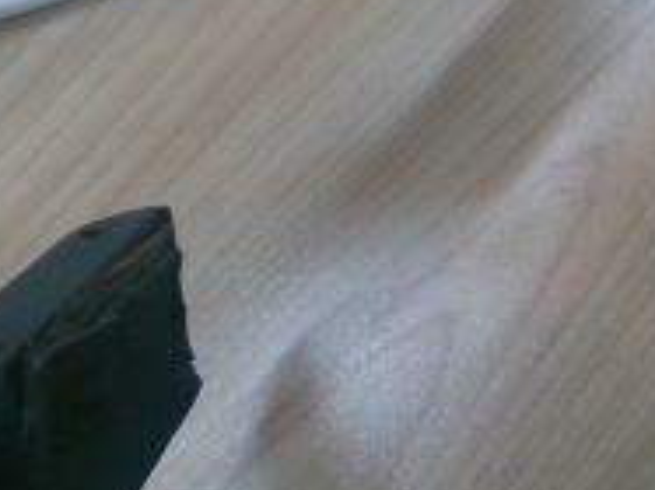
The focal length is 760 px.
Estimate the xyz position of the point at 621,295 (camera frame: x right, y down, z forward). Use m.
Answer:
(0.049, 0.008, 0.120)

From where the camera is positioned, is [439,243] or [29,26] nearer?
[439,243]

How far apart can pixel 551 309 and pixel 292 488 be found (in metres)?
0.051

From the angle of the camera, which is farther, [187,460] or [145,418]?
[187,460]

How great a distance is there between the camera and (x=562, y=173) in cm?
12.9

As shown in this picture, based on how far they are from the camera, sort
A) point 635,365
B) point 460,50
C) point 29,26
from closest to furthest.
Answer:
point 635,365 → point 460,50 → point 29,26

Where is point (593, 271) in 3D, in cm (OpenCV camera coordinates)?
(4.5, 0.4, 12.2)

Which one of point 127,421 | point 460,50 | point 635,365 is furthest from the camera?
point 460,50

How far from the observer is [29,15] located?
16.4 cm

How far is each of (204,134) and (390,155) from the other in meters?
0.035

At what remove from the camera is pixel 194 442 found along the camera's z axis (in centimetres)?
12.7

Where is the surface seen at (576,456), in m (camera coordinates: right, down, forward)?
(0.039, 0.033, 0.113)

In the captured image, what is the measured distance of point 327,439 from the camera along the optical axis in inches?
4.83

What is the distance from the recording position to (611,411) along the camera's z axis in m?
0.114

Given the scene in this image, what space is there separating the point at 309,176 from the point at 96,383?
0.067 m

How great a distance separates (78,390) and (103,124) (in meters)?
0.085

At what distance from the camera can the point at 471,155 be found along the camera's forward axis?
0.134 m

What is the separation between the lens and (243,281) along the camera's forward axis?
135mm

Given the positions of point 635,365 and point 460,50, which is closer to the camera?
point 635,365

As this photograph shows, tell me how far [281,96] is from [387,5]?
2.7 centimetres

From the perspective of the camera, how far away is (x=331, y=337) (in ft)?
0.421

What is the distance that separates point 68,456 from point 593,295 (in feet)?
0.272

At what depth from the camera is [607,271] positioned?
4.80 inches
